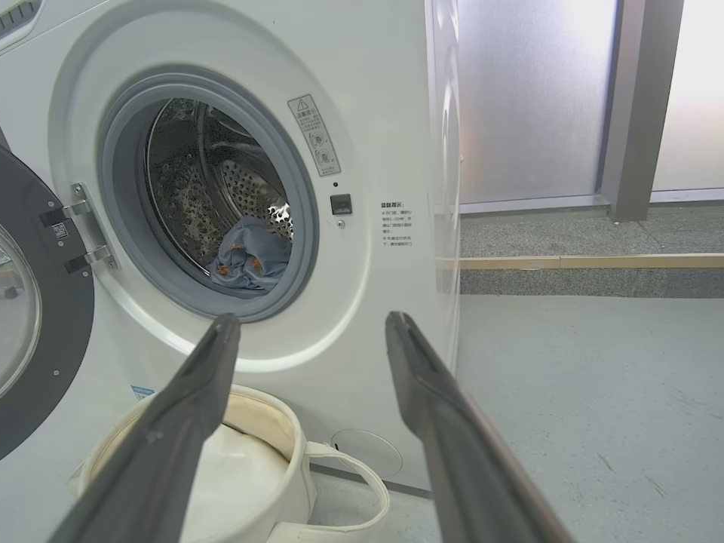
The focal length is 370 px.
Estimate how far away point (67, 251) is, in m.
0.549
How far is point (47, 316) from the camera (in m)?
0.524
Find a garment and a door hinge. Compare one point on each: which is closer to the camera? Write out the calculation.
Garment: at (249, 266), depth ~ 59.7 cm
Door hinge: at (58, 216), depth ~ 53.5 cm
Comparison: 53.5 < 59.7
Closer: door hinge
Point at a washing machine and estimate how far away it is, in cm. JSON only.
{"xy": [279, 78], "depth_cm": 38.0}
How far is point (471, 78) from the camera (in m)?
1.122
